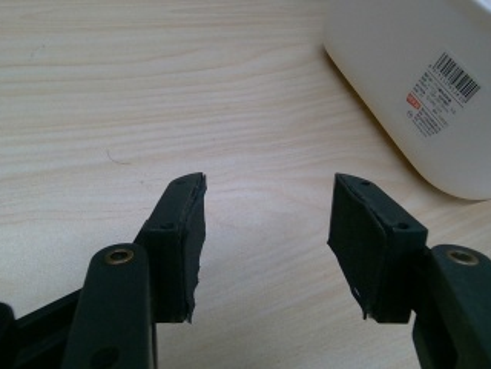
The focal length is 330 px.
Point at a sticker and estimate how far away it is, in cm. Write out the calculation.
Pixel: (445, 88)
Edge pixels: (413, 120), (464, 69)
Span in pixels = √((464 − 413)² + (120 − 69)²) = 72 px
Physical span ≈ 3.3 cm
Distance = focal length × physical span / span in pixels = 330 × 3.3 / 72 = 15.1 cm
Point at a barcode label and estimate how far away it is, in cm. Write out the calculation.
Pixel: (447, 68)
Edge pixels: (437, 59), (472, 94)
Span in pixels = √((472 − 437)² + (94 − 59)²) = 49 px
Physical span ≈ 2.3 cm
Distance = focal length × physical span / span in pixels = 330 × 2.3 / 49 = 15.5 cm
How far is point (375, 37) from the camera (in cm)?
18.7
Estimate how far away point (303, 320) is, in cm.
13.6
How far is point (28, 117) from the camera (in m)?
0.171
